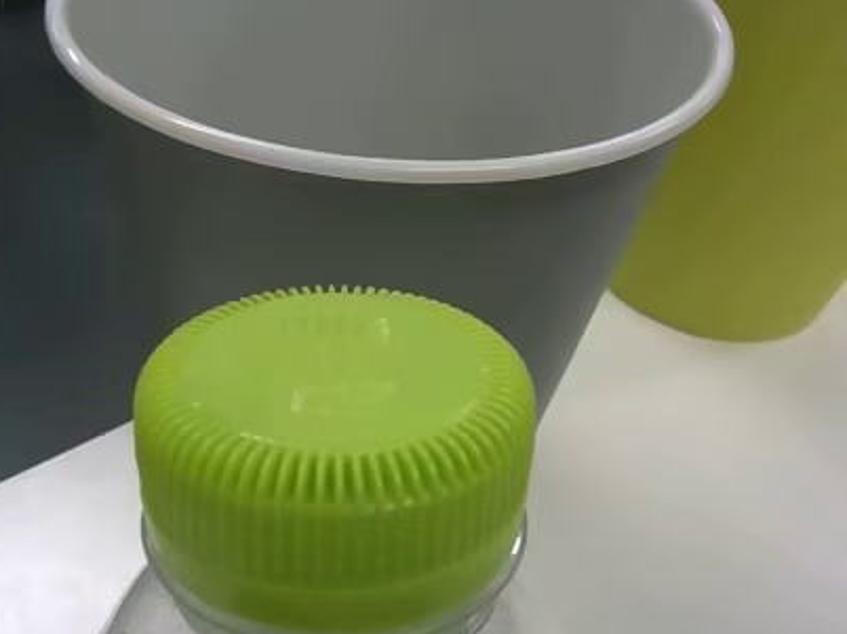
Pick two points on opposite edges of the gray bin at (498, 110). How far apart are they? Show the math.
True span ≈ 15.8 cm
Edges: (73, 75), (653, 176)
Span in the image = √((653 - 73)² + (176 - 75)²) = 589 px
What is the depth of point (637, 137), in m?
0.204
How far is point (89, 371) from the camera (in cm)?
149.1
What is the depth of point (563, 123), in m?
0.338
